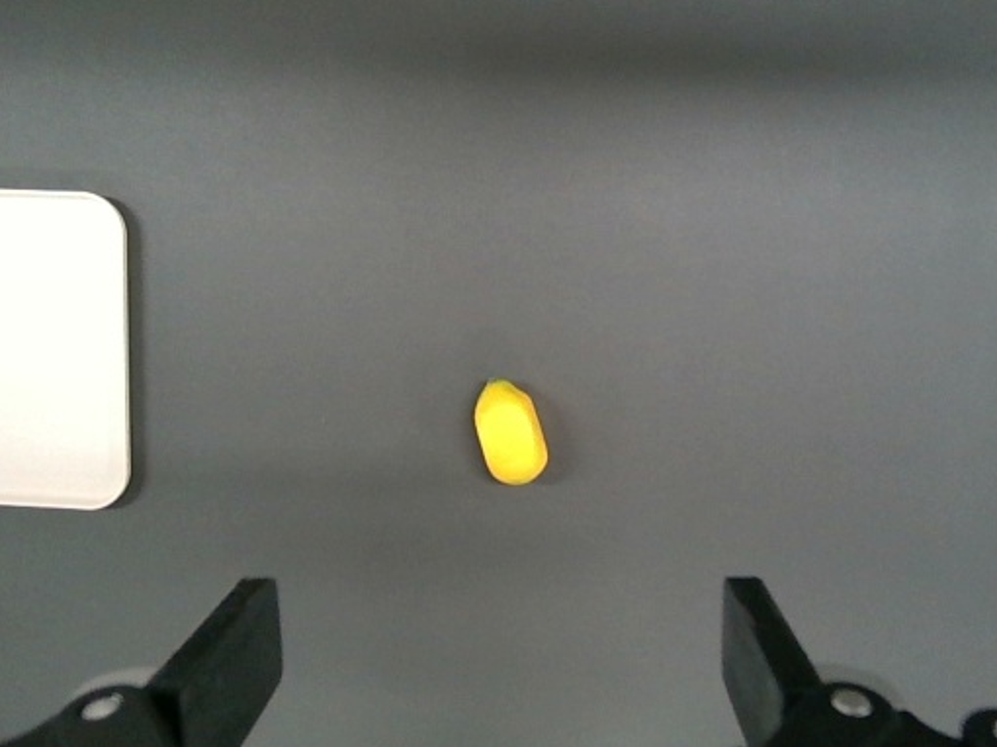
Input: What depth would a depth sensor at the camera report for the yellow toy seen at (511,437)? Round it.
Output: 55 cm
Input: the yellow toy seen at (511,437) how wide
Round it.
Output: 4 cm
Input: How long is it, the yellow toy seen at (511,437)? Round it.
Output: 8 cm
